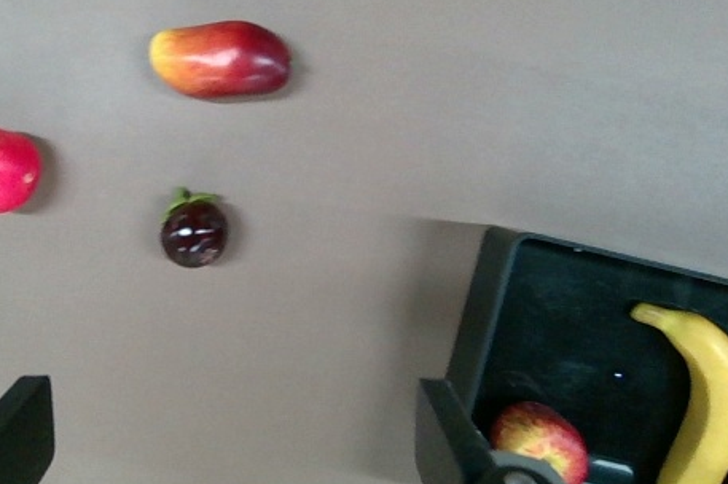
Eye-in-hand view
Query: I want to know the distance between the gripper fingertips and the apple @ (x=539, y=441). Measure in metres. Tell me briefly. Write "not visible" for anything that's not in the picture.
Result: Around 0.441 meters to the apple @ (x=539, y=441).
Query: Where in the image can you see the box? Write "not visible" for anything that's not in the picture.
Result: (x=483, y=316)
